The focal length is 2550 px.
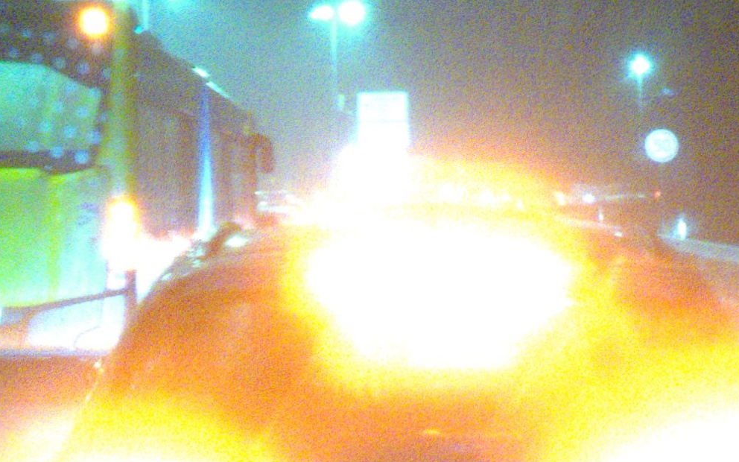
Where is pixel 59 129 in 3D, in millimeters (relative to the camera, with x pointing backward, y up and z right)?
(-18783, 740, -2272)

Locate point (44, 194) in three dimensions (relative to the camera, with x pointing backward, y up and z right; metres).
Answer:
(-18.76, 0.26, -2.38)

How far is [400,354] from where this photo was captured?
477 cm

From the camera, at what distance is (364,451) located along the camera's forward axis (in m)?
4.72

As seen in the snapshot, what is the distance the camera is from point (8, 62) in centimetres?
1878

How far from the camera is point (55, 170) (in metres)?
18.8

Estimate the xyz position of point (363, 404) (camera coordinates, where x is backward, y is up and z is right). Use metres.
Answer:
(-4.79, -0.32, -0.01)

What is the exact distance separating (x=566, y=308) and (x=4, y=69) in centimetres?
1413

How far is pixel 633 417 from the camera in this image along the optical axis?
5465 mm

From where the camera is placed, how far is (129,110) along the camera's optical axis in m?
18.8

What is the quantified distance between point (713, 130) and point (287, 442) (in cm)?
5631

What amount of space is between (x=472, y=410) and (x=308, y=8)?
32.0 inches

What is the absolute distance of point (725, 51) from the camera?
74.8 meters

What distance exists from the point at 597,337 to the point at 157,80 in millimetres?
14050

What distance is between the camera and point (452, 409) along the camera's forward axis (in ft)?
15.5

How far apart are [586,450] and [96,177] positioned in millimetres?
14244

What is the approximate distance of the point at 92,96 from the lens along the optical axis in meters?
18.8
